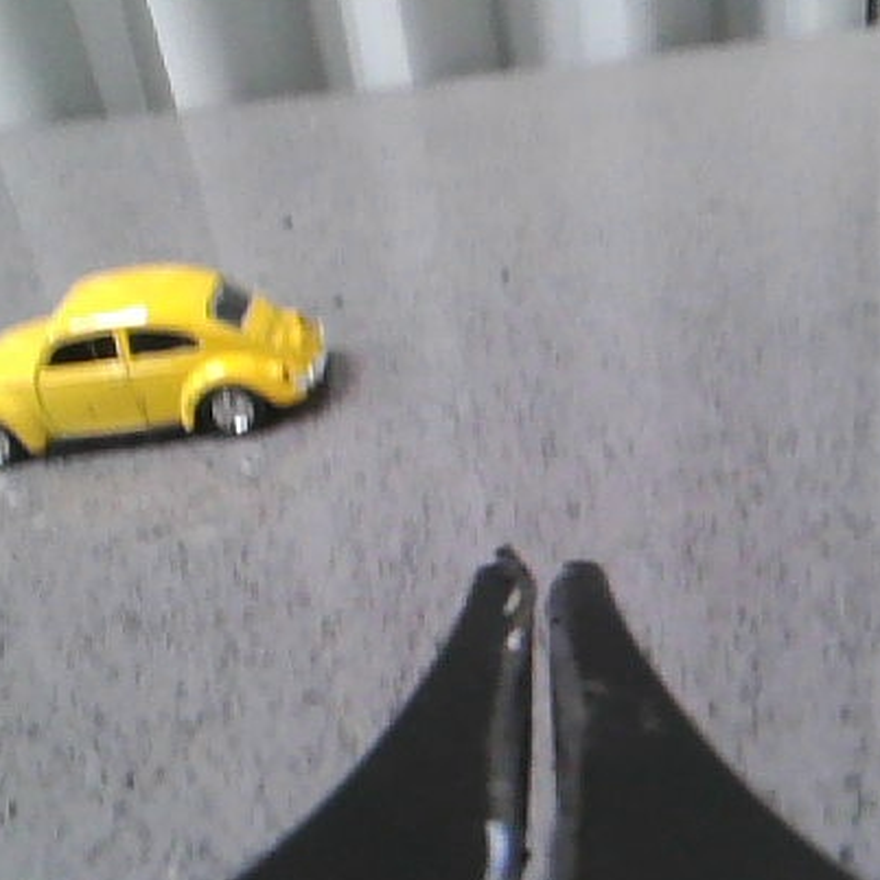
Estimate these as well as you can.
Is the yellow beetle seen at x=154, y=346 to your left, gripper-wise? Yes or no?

yes

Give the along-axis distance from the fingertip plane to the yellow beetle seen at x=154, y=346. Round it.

~7 inches

